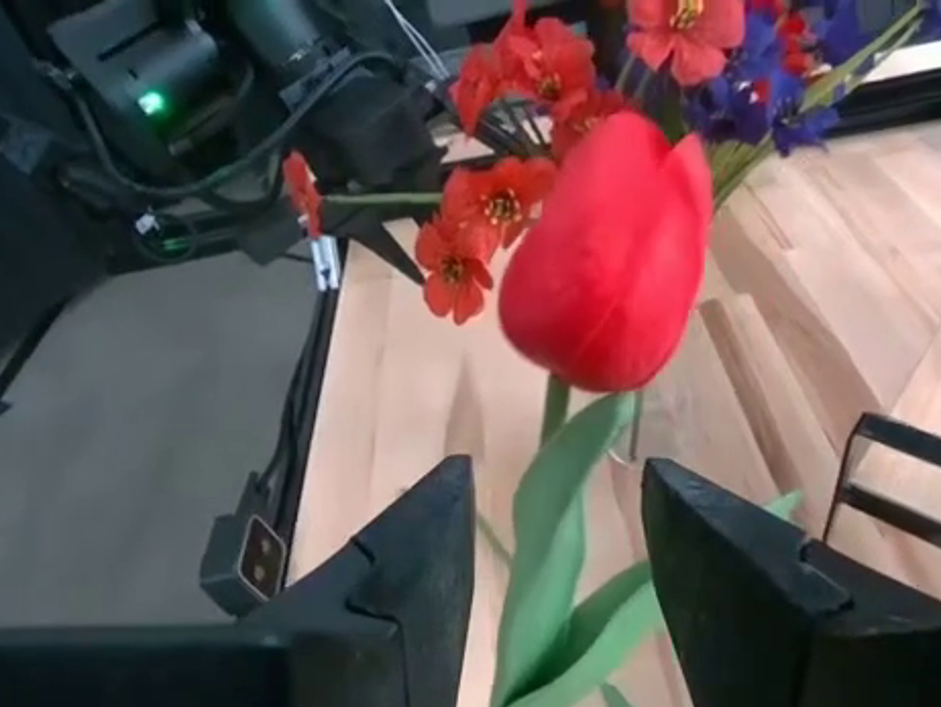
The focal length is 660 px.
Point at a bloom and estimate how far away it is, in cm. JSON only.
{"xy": [689, 31], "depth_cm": 20.2}
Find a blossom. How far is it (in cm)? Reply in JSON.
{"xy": [489, 196], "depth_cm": 19.8}
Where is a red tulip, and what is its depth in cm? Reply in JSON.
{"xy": [607, 261], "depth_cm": 9.7}
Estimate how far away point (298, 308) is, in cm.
202.7
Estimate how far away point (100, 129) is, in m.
0.33
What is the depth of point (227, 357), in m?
1.91
